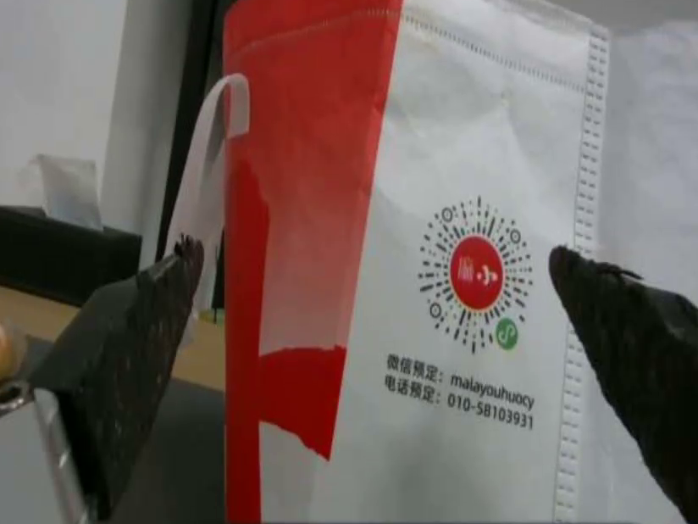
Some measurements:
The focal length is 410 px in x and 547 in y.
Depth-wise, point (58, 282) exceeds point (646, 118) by forty-nine centimetres.
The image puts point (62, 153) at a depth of seventy-five centimetres.
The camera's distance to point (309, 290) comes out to seventeen centimetres.
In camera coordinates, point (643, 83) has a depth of eighteen centimetres.
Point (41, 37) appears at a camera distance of seventy-four centimetres.
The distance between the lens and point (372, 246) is sixteen centimetres.
